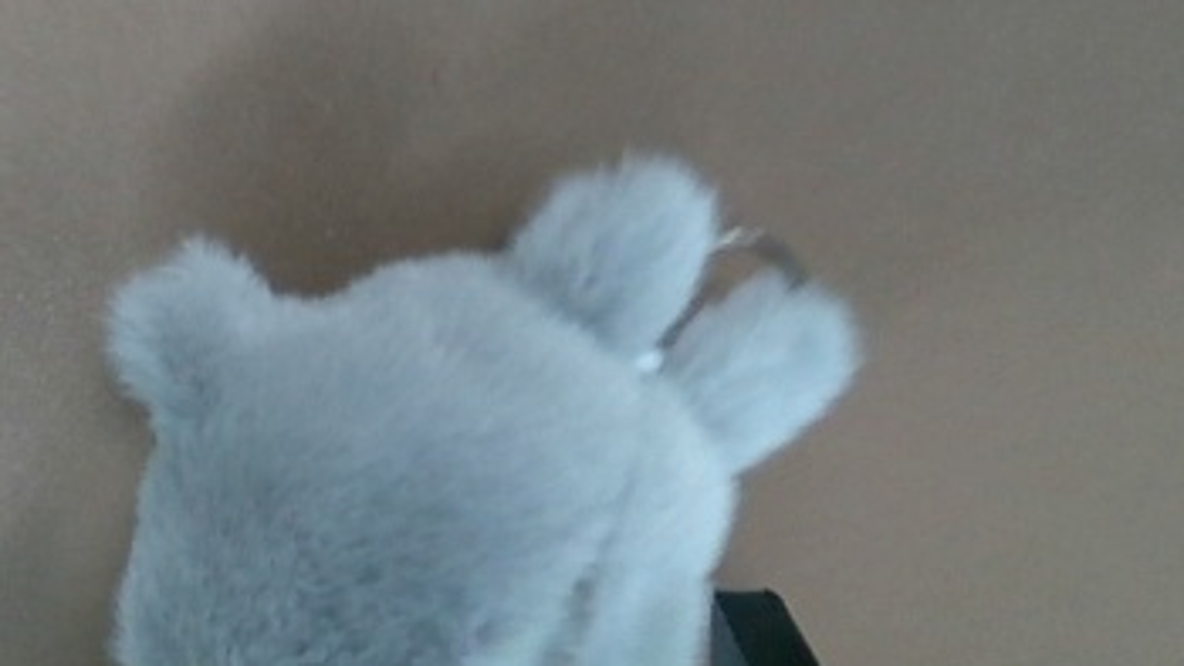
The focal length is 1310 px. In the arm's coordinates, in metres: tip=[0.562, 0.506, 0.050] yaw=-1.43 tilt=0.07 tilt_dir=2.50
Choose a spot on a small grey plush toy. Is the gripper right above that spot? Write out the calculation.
Small grey plush toy: pixel (441, 488)
Going straight down, the gripper lands at: (327, 616)
Gap right in the picture: about 0.015 m
Gap up in the picture: about 0.018 m
Picture right, in the arm's axes = (cos(yaw), sin(yaw)) = (cos(-1.43), sin(-1.43)) = (0.140, -0.990)
Picture up, in the arm's axes = (-sin(yaw), cos(yaw)) = (0.990, 0.140)
Move = gap right * picture right + gap up * picture up = 0.015 * (0.140, -0.990) + 0.018 * (0.990, 0.140) = (0.020, -0.012) m
Goal = tip + move = (0.562, 0.506) + (0.020, -0.012) = (0.582, 0.494) m
Distance to move = sqrt(0.020^2 + (-0.012)^2) = 0.023 m
Lined up (within 0.02 m)? 0.023 >= 0.02, so no
